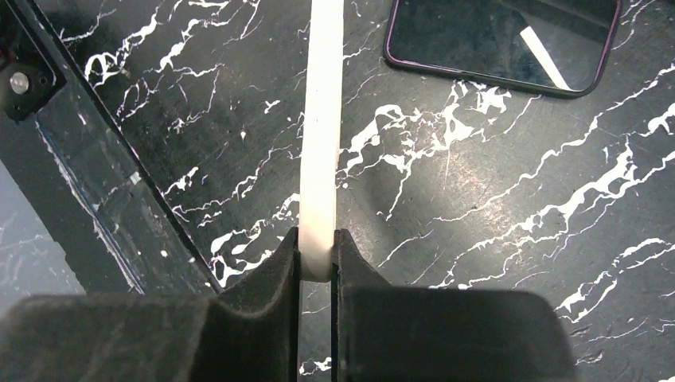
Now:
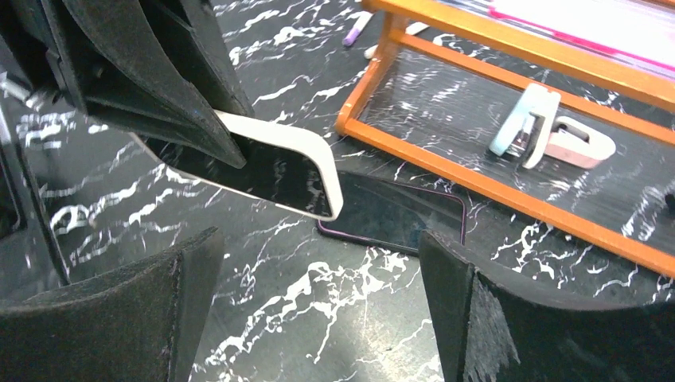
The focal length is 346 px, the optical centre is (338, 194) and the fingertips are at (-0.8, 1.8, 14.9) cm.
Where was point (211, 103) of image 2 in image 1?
out of view
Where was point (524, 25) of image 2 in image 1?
out of view
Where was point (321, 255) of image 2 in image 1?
[392, 94]
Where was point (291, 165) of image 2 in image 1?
out of view
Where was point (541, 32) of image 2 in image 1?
out of view
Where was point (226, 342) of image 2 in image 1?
[290, 199]
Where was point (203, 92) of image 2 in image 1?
out of view
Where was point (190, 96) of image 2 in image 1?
out of view
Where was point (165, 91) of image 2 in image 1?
out of view
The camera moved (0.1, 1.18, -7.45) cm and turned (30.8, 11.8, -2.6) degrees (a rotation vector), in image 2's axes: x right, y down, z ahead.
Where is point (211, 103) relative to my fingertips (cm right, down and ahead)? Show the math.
Same point in image 1: out of view, so can't triangulate
Estimated depth ≈ 17.0 cm
Right of the camera = (x - centre x) × depth / focal length = (211 - 338) × 17.0 / 346 = -6.2 cm
Down from the camera = (y - centre y) × depth / focal length = (103 - 194) × 17.0 / 346 = -4.5 cm
From the fingertips = (right, down, depth) - fingertips = (-6.2, -4.5, 17.0) - (-0.8, 1.8, 14.9) = (-5.4, -6.3, 2.1) cm
Between the fingers? no
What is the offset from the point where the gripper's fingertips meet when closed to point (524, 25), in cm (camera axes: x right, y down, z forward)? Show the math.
Same point in image 1: out of view, so can't triangulate
Estimated depth ≈ 27.1 cm
Right of the camera ≈ 14.8 cm
Down from the camera ≈ -13.4 cm
From the fingertips = (right, down, depth) - fingertips = (14.8, -13.4, 27.1) - (-0.8, 1.8, 14.9) = (15.6, -15.2, 12.2) cm
Between the fingers? no
